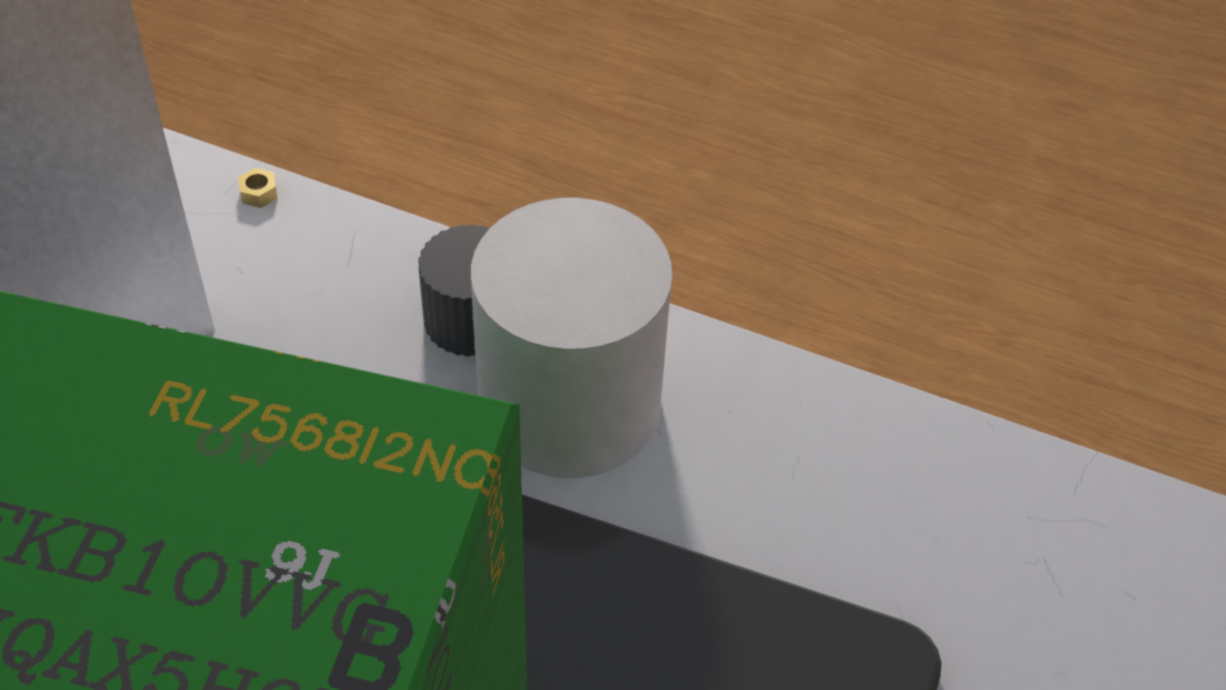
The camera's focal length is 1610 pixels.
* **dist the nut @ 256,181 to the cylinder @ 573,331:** 5.3 inches
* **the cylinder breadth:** 1.7 inches
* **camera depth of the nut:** 17.5 inches
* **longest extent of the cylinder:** 2.6 inches
